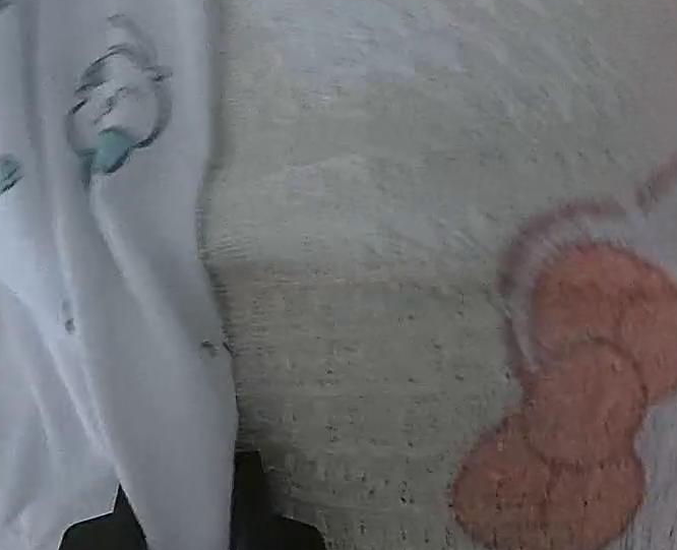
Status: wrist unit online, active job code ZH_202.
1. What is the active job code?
The active job code is ZH_202.
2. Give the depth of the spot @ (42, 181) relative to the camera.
Approx. 10.8 centimeters
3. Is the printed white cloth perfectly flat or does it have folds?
It has soft folds running along it.
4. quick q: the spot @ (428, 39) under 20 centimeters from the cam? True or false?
True
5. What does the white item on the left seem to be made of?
It seems to be made of soft fabric.
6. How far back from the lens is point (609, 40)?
Approx. 10.1 centimeters
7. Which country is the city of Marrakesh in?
Morocco
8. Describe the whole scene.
A white cloth with small dark and teal prints hangs or lies along the left side, over a greyish-beige surface. Rounded orange-red shapes with a pinkish outline are on the right, and black gripper parts show at the bottom left.
